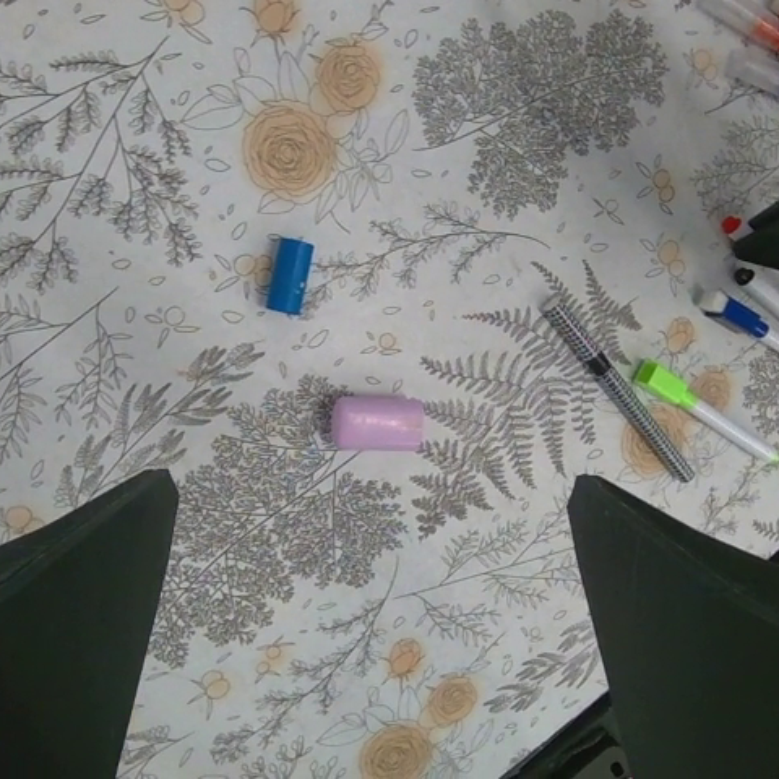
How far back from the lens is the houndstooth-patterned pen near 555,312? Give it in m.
Somewhere near 0.336 meters.
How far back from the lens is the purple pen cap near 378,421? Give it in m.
Somewhere near 0.307 meters.
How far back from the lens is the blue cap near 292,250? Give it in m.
Somewhere near 0.292 meters.
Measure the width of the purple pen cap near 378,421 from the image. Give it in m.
Around 0.024 meters across.
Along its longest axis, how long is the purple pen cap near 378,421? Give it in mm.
About 41 millimeters.
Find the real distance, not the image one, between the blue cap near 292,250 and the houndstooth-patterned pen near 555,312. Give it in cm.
Somewhere around 13.0 centimeters.
